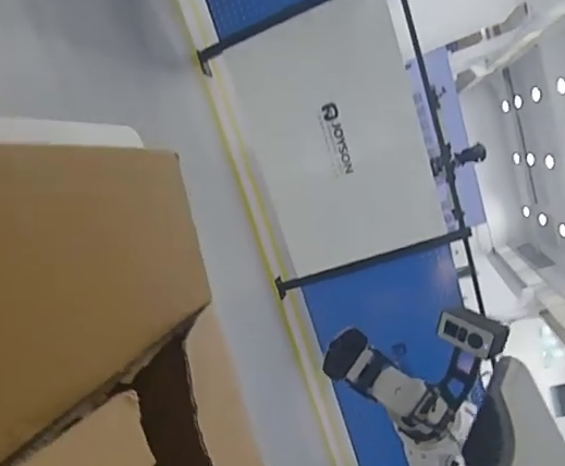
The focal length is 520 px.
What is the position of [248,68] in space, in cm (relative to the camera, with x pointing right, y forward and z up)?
(-18.9, 307.7, 88.8)

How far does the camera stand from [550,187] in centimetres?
726.8

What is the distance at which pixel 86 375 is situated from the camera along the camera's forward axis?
0.781ft

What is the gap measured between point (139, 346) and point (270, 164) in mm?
2870

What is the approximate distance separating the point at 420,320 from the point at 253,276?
106.8 centimetres

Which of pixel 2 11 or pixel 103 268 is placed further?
pixel 2 11

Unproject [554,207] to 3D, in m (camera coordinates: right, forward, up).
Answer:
(3.591, 7.262, 0.325)

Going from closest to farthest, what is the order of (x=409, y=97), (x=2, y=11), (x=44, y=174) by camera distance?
(x=44, y=174)
(x=2, y=11)
(x=409, y=97)

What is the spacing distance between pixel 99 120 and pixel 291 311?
6.068 feet

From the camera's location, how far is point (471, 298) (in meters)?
3.155

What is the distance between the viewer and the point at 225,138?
10.375 ft

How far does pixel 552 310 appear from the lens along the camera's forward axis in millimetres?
6736

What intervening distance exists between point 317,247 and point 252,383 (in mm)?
1004

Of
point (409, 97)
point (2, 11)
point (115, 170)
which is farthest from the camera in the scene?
point (409, 97)

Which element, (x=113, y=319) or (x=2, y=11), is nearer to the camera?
(x=113, y=319)

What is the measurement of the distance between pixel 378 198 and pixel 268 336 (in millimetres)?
993

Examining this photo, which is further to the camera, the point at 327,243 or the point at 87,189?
the point at 327,243

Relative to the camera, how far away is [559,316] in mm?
6694

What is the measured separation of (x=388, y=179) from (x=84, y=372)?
9.505 ft

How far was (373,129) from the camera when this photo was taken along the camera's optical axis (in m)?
2.997

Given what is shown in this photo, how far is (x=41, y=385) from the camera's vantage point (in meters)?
0.205

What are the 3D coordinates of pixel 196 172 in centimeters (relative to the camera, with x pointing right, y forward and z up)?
(-41.9, 262.5, 28.9)

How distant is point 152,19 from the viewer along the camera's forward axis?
2670 millimetres
